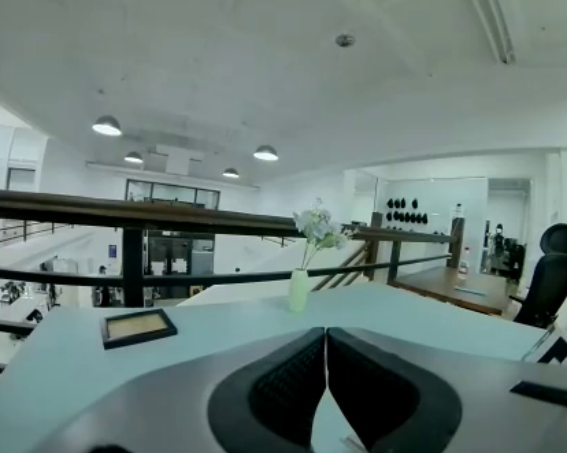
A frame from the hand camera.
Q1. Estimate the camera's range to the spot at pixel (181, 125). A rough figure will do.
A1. 4.6 m

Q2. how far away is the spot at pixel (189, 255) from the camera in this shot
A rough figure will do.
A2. 6.7 m

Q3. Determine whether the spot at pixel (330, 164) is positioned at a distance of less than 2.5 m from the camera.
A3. no

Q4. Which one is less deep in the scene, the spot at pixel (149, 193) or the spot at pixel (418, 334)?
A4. the spot at pixel (418, 334)

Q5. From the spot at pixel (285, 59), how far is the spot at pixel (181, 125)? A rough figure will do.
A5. 3.2 m

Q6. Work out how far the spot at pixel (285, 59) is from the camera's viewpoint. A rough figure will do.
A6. 2.6 m

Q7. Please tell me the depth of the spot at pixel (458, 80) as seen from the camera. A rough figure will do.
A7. 2.0 m

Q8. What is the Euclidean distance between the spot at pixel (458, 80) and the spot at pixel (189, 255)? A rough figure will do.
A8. 8.0 m

